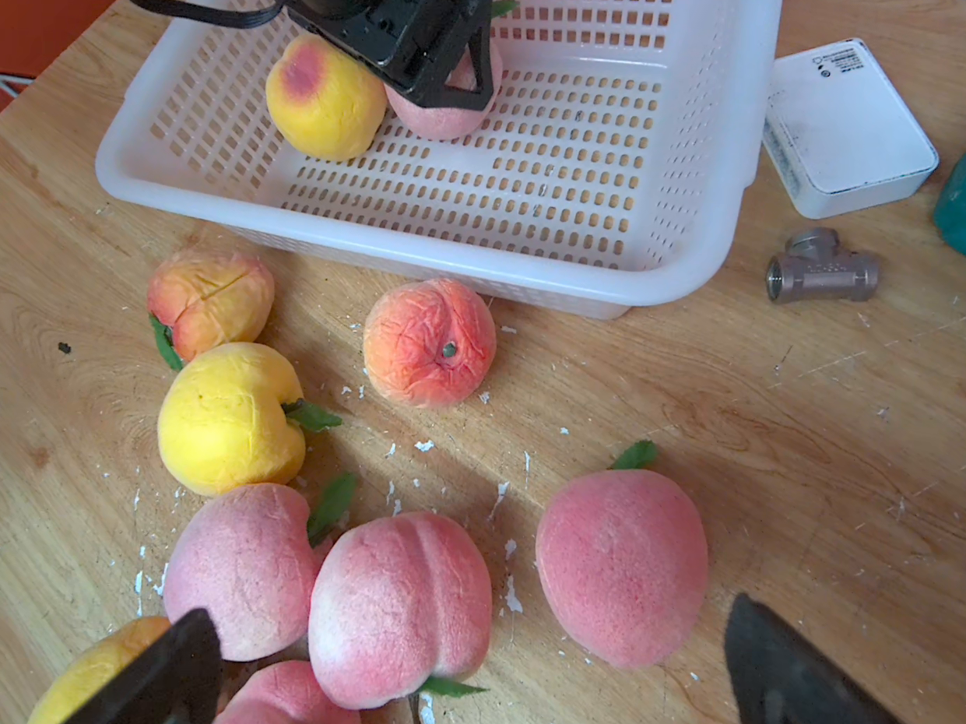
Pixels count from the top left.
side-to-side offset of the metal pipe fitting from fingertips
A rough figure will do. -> Right 7 in.
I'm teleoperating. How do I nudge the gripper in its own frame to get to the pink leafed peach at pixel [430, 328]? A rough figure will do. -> Left 1 in, then down 1 in, then forward 7 in.
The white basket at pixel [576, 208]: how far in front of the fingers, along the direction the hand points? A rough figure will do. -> About 11 in.
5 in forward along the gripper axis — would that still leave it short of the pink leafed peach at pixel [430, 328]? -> Yep.
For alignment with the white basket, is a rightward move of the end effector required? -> Yep.
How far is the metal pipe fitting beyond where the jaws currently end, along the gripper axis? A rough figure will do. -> About 8 in.
